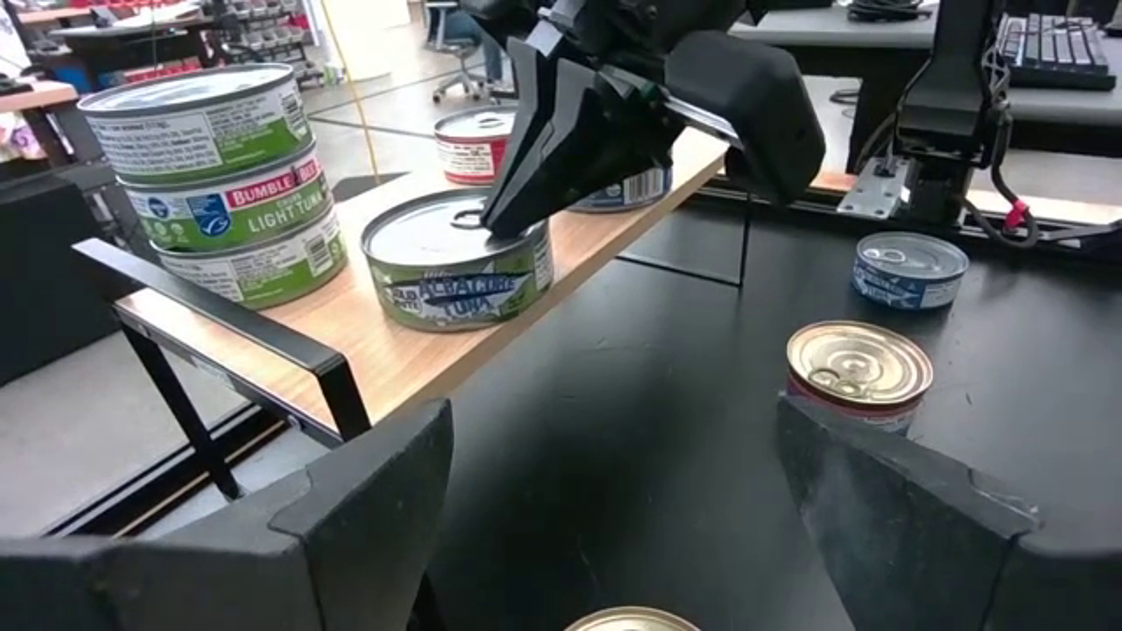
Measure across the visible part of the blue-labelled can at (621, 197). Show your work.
Physical size ≈ 5.6 cm
Endpoints: (586, 211), (669, 179)
Size in the image = √((669 - 586)² + (211 - 179)²) = 89 px
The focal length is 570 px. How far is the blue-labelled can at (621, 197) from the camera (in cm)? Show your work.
Depth = focal length × physical size / size in the image = 570 × 5.6 / 89 = 35.9 cm
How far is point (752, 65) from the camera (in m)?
0.166
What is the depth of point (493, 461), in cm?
38.2
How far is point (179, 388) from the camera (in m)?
0.324
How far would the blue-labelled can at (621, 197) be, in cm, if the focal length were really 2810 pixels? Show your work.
Depth = focal length × physical size / size in the image = 2810 × 5.6 / 89 = 176.8 cm
